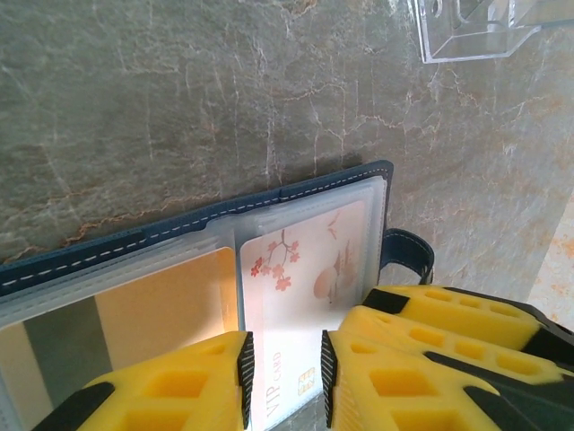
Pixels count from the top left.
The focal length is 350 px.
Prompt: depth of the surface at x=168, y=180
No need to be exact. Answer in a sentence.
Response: It's 9 centimetres away.

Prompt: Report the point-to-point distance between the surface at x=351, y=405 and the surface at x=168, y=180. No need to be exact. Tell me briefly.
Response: 7 centimetres or so.

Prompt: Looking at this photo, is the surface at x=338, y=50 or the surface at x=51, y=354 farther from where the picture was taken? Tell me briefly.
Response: Probably the surface at x=338, y=50.

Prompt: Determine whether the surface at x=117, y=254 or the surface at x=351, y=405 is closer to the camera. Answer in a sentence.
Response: I'd say the surface at x=351, y=405.

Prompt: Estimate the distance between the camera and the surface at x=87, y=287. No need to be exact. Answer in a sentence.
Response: The camera is 8 centimetres from the surface at x=87, y=287.

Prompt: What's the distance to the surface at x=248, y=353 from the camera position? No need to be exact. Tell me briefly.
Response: 9 centimetres, roughly.

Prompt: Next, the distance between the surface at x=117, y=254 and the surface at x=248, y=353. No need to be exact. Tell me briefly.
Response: 4 centimetres

